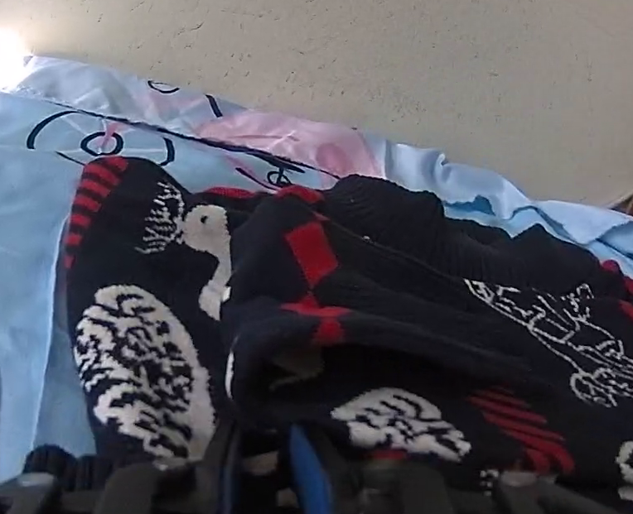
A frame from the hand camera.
estimated 3D distance, the navy sweater at (422, 321) to the spot at (251, 115) ... 24 cm.
the spot at (251, 115) vs the navy sweater at (422, 321) depth delta ... 20 cm.
sensor-to-spot at (89, 348) distance ... 17 cm.
